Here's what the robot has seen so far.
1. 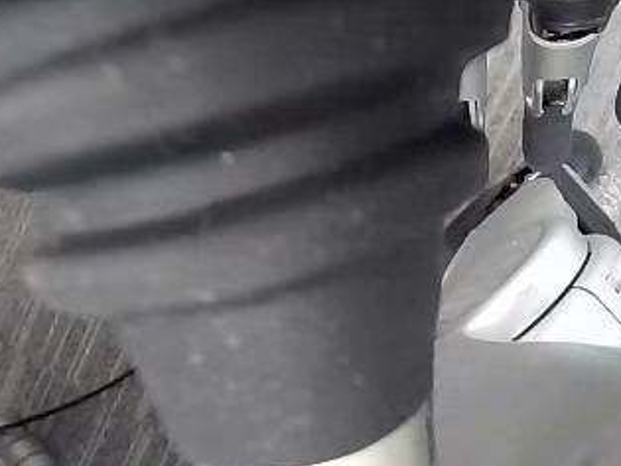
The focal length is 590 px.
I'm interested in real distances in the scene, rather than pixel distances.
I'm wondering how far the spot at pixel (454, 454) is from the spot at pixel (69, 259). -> 13.7 cm
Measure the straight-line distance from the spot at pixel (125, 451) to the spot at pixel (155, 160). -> 70.1 cm
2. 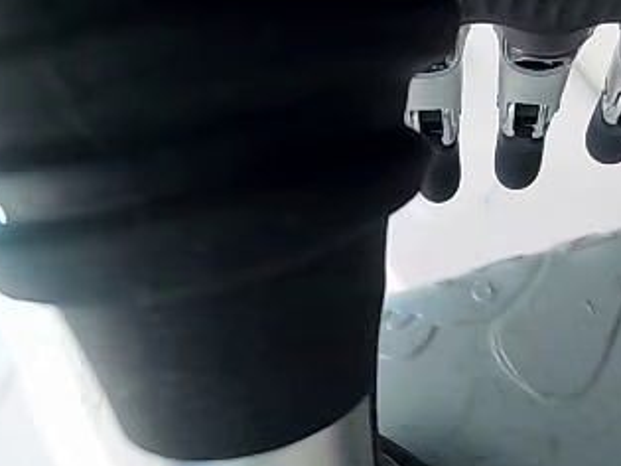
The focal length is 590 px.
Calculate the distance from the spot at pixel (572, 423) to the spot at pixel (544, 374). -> 1.2 cm
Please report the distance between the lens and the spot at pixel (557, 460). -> 11.4 cm
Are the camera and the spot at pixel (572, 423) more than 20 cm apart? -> nope
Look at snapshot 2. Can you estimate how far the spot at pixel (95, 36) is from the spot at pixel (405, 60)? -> 2.7 cm
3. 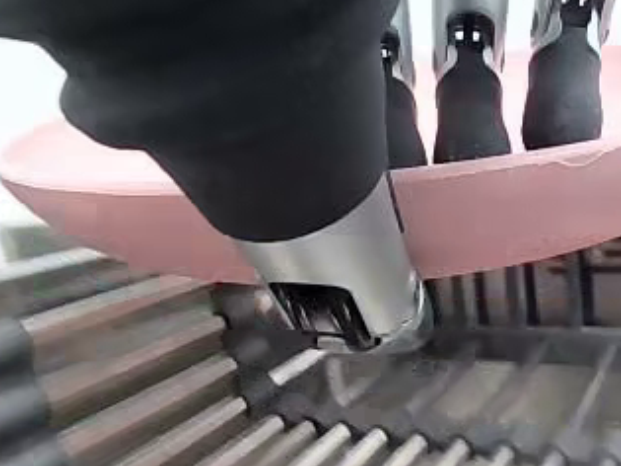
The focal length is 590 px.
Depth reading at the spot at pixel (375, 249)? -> 8.0 cm
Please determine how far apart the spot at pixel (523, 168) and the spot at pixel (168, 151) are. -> 5.1 cm
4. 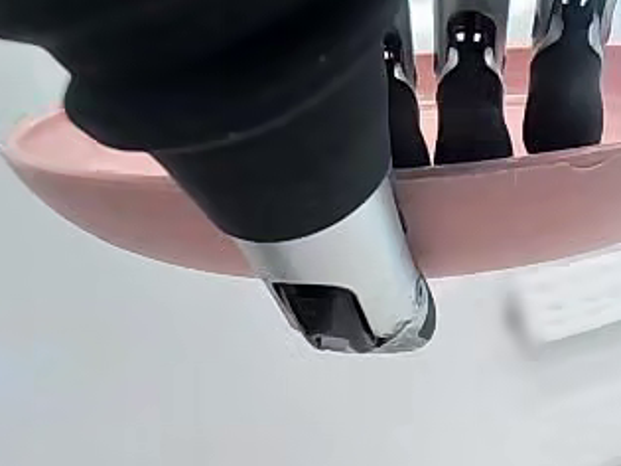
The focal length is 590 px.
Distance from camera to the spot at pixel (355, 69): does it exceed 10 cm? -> nope
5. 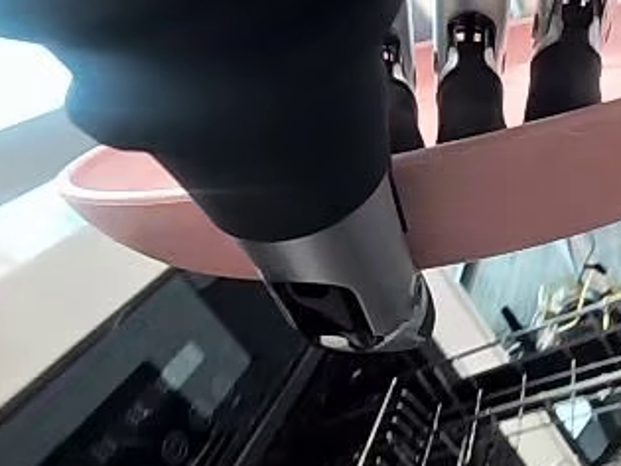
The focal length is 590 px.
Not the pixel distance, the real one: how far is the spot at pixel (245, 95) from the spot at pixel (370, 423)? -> 52.2 cm
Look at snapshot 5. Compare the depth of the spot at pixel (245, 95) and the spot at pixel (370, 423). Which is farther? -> the spot at pixel (370, 423)
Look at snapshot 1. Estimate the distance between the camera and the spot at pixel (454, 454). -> 16.1 cm
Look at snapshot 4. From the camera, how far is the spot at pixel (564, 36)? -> 13.1 cm
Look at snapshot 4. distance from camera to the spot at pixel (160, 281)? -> 51.8 cm
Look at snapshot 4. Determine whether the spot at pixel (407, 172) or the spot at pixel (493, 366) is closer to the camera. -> the spot at pixel (407, 172)
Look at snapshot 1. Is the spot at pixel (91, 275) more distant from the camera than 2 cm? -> yep
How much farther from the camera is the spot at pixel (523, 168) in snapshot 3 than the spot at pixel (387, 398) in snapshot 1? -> 2.7 cm
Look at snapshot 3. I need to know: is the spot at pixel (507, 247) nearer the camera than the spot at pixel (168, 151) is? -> nope
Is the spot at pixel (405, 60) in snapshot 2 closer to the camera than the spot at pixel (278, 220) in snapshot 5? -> yep
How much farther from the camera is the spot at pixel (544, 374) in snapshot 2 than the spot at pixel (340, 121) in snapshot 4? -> 5.3 cm
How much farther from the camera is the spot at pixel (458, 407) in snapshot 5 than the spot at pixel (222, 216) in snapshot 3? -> 54.3 cm
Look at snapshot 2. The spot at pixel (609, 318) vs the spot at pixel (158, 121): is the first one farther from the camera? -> yep
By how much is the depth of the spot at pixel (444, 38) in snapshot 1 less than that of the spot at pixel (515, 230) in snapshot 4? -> 4.4 cm
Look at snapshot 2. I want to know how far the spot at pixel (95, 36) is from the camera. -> 4.7 cm
